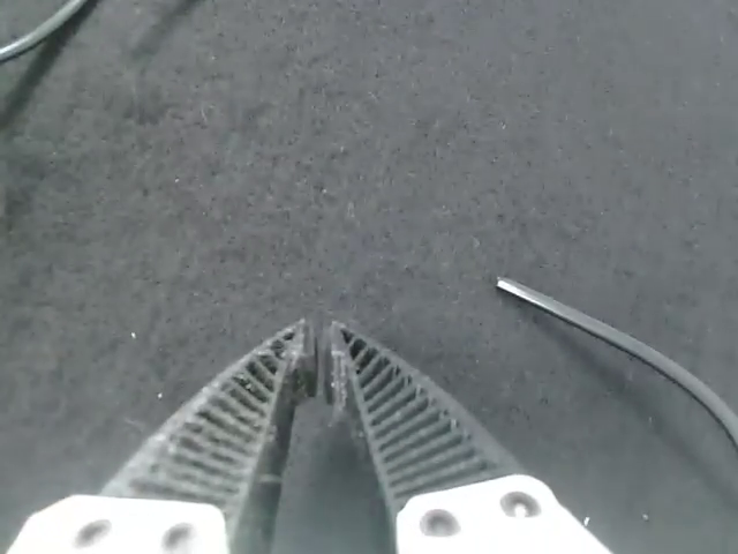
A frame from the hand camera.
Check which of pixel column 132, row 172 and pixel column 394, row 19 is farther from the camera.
Pixel column 394, row 19 is further.
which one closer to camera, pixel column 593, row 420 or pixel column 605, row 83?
Should be pixel column 593, row 420.
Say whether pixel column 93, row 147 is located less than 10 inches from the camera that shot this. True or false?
True.
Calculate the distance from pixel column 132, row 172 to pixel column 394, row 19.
About 4.2 inches apart.
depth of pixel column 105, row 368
Pixel column 105, row 368 sits about 5.6 inches away.
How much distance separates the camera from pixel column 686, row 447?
Depth: 6.4 inches.
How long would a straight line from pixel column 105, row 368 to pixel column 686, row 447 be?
That's roughly 6.8 inches.
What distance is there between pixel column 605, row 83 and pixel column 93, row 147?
I'd say 7.1 inches.
